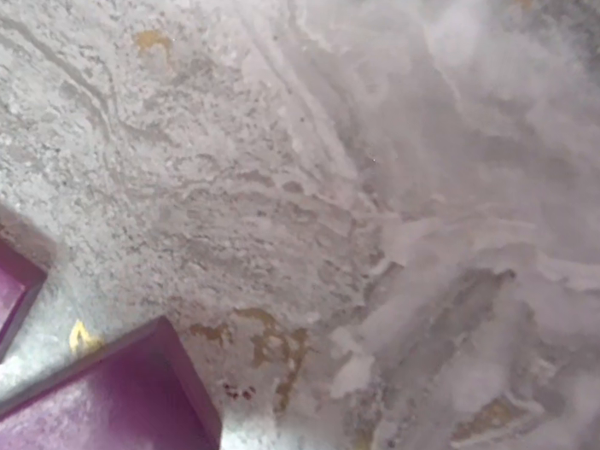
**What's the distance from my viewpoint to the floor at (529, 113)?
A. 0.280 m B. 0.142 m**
B.

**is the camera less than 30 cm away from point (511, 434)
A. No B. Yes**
B.

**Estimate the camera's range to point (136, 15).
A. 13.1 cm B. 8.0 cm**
A.

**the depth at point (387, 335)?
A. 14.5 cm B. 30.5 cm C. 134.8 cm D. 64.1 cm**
A.

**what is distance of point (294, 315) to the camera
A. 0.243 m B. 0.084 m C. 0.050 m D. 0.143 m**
D.

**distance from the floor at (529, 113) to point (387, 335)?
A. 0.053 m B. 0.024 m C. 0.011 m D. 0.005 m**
A.

